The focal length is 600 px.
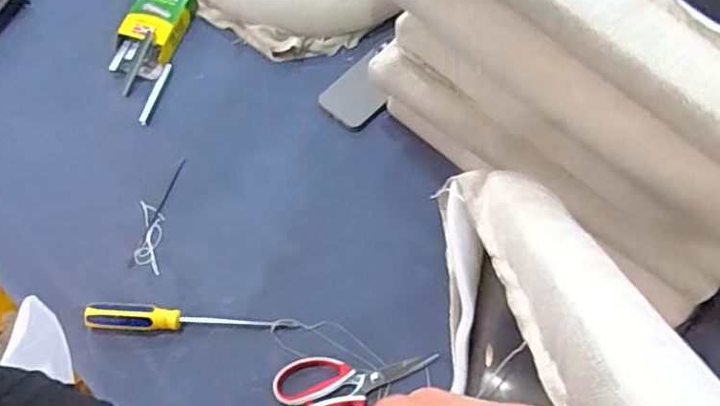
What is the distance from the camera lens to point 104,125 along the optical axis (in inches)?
34.16

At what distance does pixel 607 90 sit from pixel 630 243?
9.50 inches

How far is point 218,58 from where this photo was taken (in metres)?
0.90

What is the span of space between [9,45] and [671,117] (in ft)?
2.94

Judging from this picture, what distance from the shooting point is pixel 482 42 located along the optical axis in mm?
571

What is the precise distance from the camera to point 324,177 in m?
0.82

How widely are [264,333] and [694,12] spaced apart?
539 mm

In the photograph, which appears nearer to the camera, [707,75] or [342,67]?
[707,75]

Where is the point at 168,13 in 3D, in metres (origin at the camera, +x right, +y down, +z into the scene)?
(-0.288, -0.283, 0.899)

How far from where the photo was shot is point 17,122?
0.88 meters

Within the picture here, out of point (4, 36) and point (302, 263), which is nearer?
point (302, 263)

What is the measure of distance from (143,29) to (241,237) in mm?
360

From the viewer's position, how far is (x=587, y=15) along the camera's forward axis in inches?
17.54

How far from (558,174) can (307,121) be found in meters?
0.34

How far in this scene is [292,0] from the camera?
88.1cm

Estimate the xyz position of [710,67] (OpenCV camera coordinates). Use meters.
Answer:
(0.236, -0.091, 0.419)

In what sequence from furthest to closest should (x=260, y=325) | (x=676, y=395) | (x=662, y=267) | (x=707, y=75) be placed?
(x=260, y=325) → (x=662, y=267) → (x=707, y=75) → (x=676, y=395)

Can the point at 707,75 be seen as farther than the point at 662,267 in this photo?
No

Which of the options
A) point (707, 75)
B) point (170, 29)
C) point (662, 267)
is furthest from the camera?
point (170, 29)

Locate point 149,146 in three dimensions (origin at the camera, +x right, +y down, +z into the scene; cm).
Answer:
(-30.1, -8.0, 84.7)

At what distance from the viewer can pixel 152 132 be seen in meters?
0.85

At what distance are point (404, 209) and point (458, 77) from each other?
0.18 metres

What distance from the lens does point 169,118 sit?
859mm
